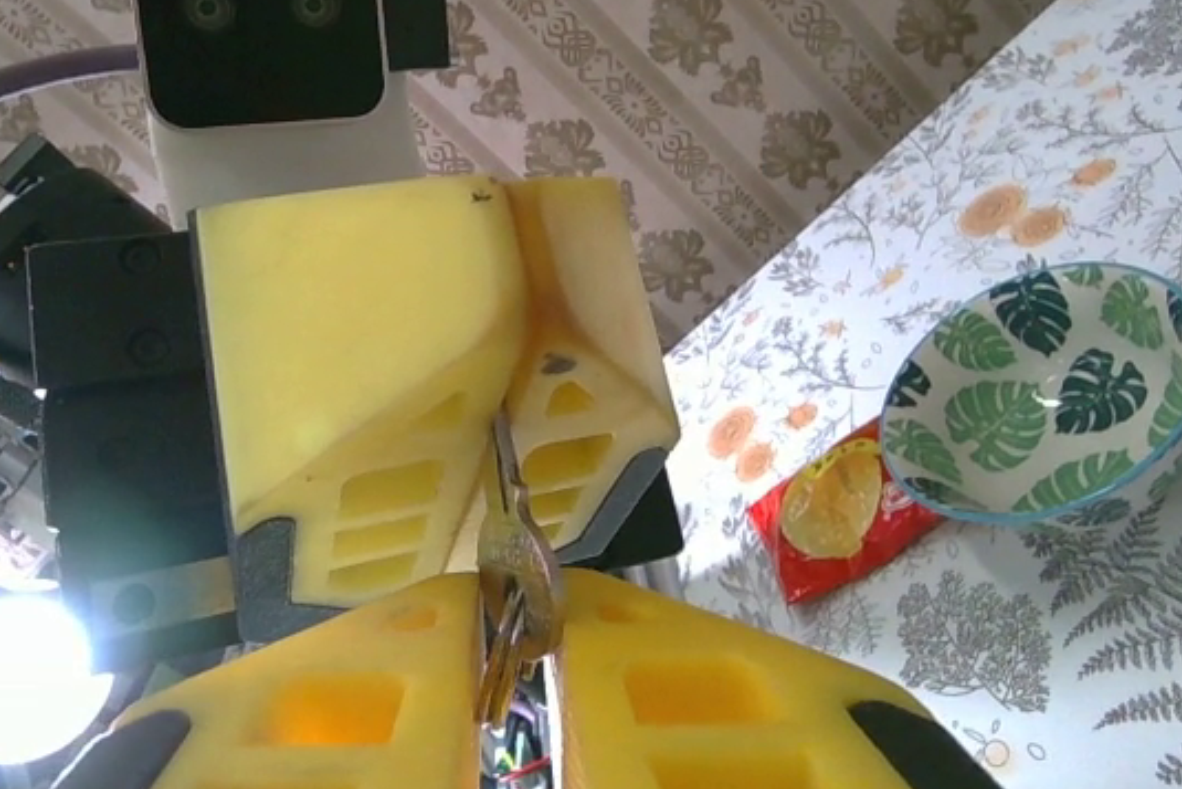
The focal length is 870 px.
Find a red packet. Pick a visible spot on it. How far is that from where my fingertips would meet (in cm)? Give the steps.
Where the fingertips would meet: at (514, 611), depth ≈ 9.3 cm
Red packet: at (838, 520), depth ≈ 41.0 cm
Ahead = object depth - fingertip depth = 41.0 - 9.3 = 31.7 cm
Right of the fingertips ≈ 15.9 cm
Down from the fingertips ≈ 7.8 cm
Distance = √(ahead² + right² + down²) = √(31.7² + 15.9² + 7.8²) = 36.3 cm
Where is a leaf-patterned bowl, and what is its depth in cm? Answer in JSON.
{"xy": [1050, 403], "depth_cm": 36.6}
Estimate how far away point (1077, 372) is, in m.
0.361
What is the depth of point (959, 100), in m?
0.607
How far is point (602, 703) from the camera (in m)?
0.064
